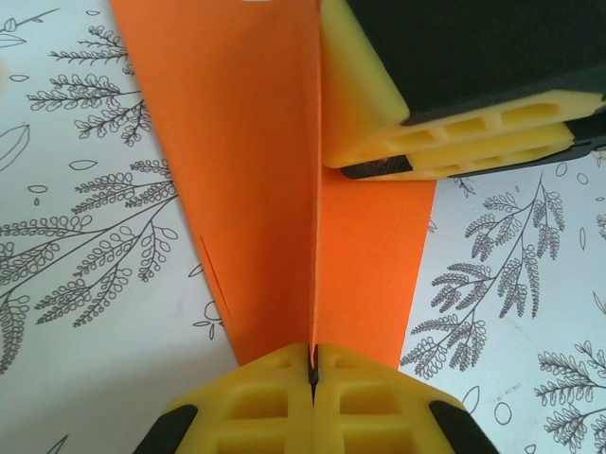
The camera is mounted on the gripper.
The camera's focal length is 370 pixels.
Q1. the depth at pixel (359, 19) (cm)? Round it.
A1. 7 cm

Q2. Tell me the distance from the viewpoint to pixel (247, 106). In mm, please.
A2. 127 mm

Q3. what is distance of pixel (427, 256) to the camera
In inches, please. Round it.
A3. 5 in

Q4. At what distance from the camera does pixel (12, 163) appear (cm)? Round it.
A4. 10 cm

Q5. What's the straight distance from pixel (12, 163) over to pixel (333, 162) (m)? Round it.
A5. 0.09 m

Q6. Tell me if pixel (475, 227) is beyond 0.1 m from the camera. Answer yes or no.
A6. yes

